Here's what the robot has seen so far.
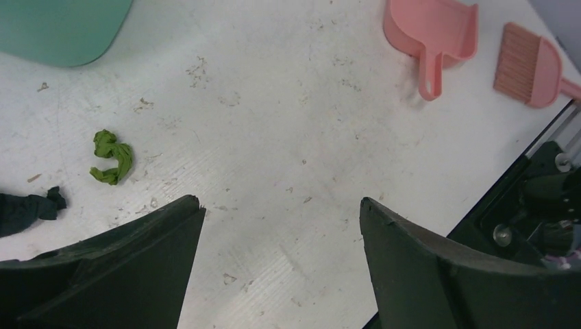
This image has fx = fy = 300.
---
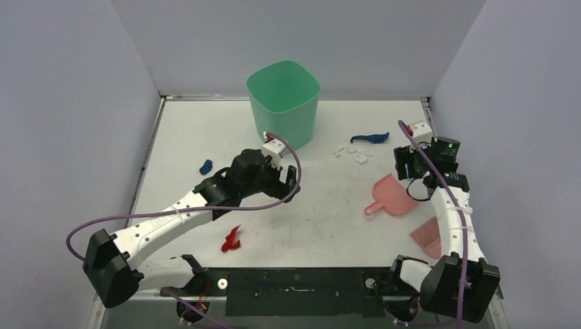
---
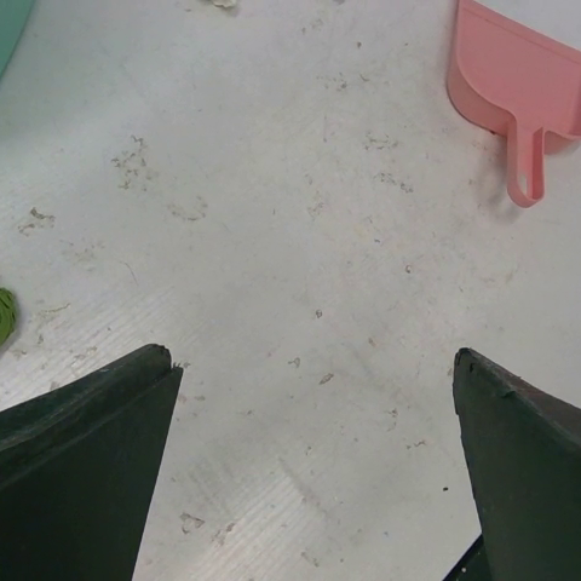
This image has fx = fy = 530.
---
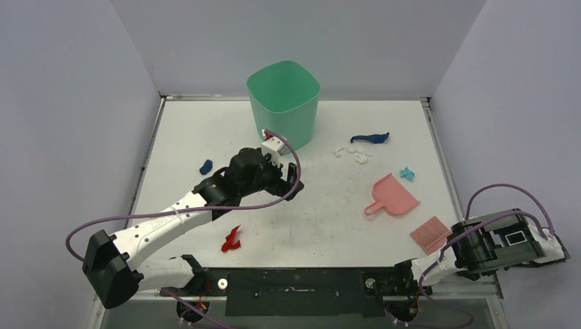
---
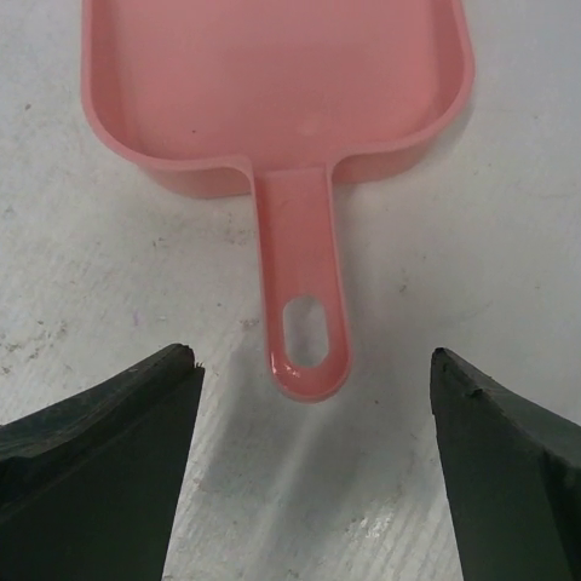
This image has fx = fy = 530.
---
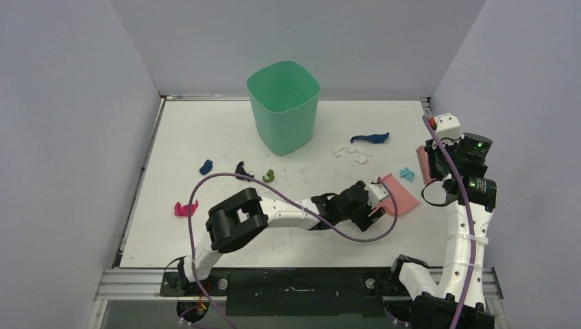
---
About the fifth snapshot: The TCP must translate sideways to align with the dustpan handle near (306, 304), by 0.2 centimetres left.
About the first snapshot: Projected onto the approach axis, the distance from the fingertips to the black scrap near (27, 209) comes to 5.8 centimetres.
